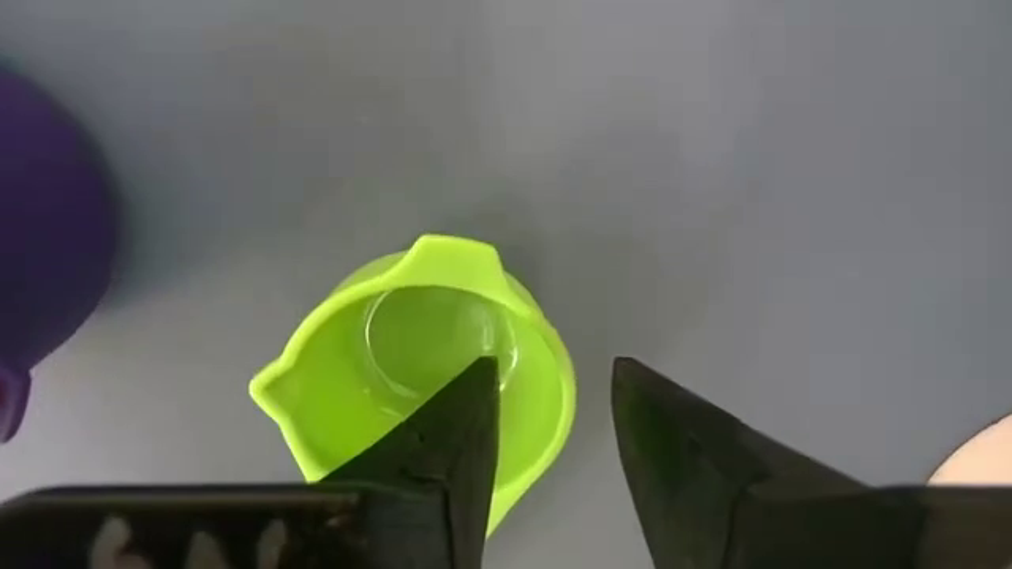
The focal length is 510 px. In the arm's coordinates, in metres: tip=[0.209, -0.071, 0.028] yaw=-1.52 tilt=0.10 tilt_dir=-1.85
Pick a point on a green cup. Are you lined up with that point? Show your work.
Green cup: at (430, 308)
Where the gripper would land: (555, 370)
Gap right in the picture ≈ -0.029 m
Gap up in the picture ≈ 0.003 m
Picture right, in the arm's axes = (cos(yaw), sin(yaw)) = (cos(-1.52), sin(-1.52)) = (0.051, -0.999)
Picture up, in the arm's axes = (-sin(yaw), cos(yaw)) = (0.999, 0.051)
Move = gap right × picture right + gap up × picture up = -0.029 × (0.051, -0.999) + 0.003 × (0.999, 0.051) = (0.002, 0.029) m
Goal = tip + move = (0.209, -0.071) + (0.002, 0.029) = (0.211, -0.042) m
Length of the move = √(0.002² + 0.029²) = 0.029 m
Lined up (within 0.02 m)? 0.029 ≥ 0.02, so no
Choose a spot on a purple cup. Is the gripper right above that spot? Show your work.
Purple cup: at (57, 211)
Where the gripper would land: (555, 370)
Gap right in the picture ≈ -0.100 m
Gap up in the picture ≈ 0.036 m
Picture right, in the arm's axes = (cos(yaw), sin(yaw)) = (cos(-1.52), sin(-1.52)) = (0.051, -0.999)
Picture up, in the arm's axes = (-sin(yaw), cos(yaw)) = (0.999, 0.051)
Move = gap right × picture right + gap up × picture up = -0.100 × (0.051, -0.999) + 0.036 × (0.999, 0.051) = (0.031, 0.102) m
Goal = tip + move = (0.209, -0.071) + (0.031, 0.102) = (0.240, 0.031) m
Length of the move = √(0.031² + 0.102²) = 0.107 m
Lined up (within 0.02 m)? 0.107 ≥ 0.02, so no
